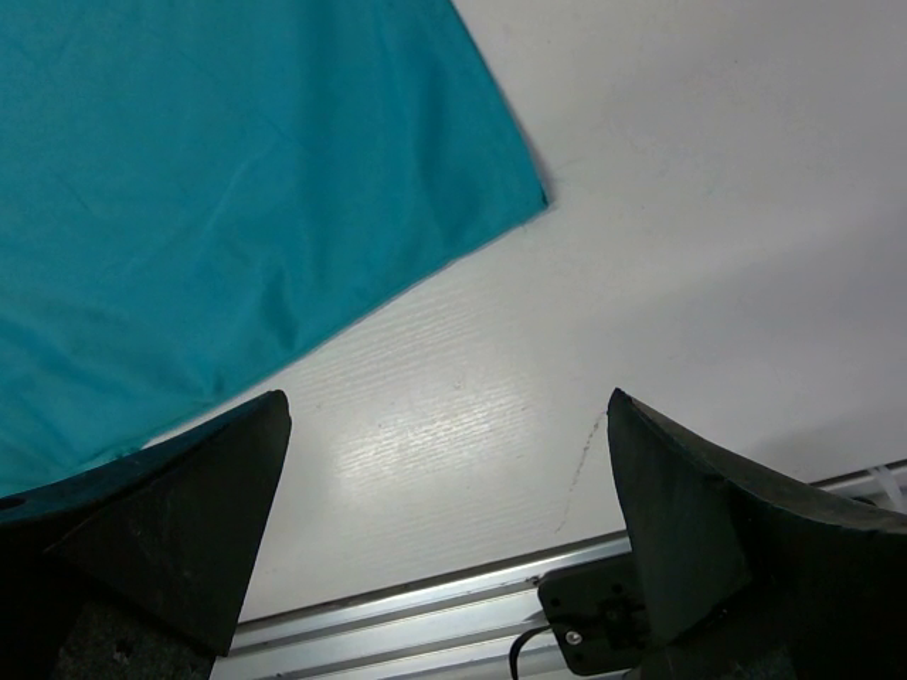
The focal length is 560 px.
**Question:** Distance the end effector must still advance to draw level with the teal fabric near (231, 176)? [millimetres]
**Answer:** About 228 mm.

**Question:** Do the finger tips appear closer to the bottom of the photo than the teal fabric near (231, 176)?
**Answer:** Yes.

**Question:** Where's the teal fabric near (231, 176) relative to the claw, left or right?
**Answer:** Left.

